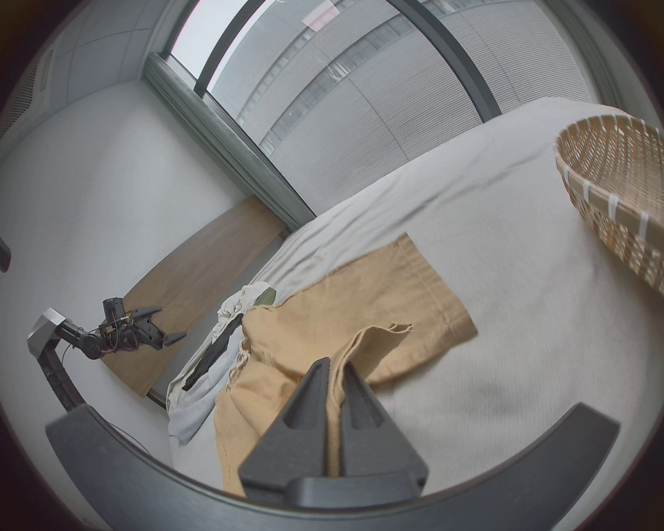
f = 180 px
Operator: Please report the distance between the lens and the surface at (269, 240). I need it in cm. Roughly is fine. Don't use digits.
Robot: one hundred thirty-four centimetres
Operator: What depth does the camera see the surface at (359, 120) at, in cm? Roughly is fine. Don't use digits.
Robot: ninety-three centimetres
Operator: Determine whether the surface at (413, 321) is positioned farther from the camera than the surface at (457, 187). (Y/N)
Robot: N
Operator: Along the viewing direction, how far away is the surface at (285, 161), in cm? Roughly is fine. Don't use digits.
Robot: one hundred twenty-nine centimetres
